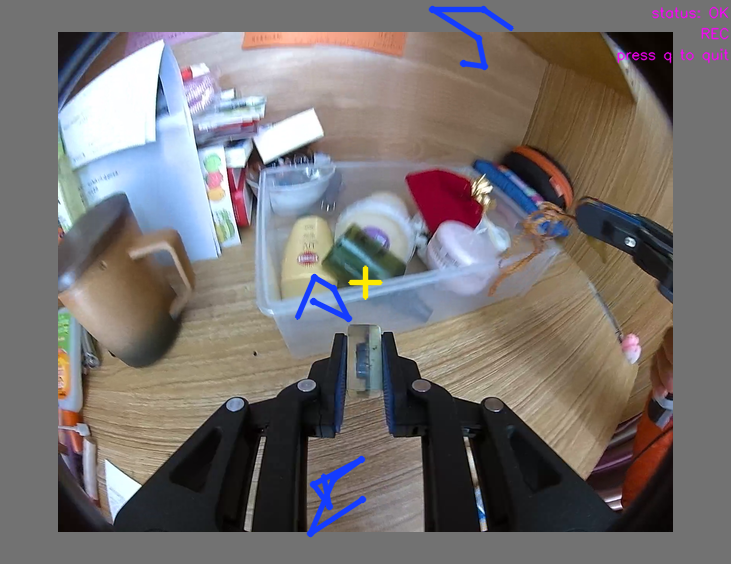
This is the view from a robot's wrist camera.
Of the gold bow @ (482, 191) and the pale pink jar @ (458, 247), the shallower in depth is the pale pink jar.
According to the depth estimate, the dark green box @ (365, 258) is 167 millimeters from the camera.
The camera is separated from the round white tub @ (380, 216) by 178 millimeters.
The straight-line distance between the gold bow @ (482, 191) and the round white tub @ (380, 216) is 119 millimeters.
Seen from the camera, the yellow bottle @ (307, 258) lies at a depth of 187 millimeters.
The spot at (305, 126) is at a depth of 205 millimeters.
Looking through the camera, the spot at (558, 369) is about 174 millimeters away.
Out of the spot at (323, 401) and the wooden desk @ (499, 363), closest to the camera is the spot at (323, 401).
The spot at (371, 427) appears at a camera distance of 136 millimeters.
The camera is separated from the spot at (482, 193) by 210 millimeters.
